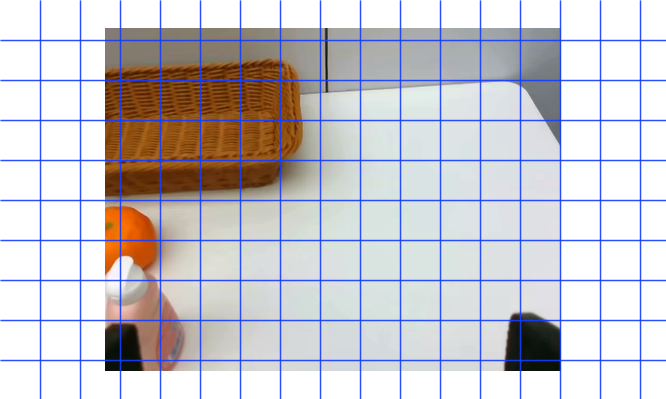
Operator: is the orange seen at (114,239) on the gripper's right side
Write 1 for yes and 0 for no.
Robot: 0
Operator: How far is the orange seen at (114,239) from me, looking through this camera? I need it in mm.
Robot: approximately 441 mm
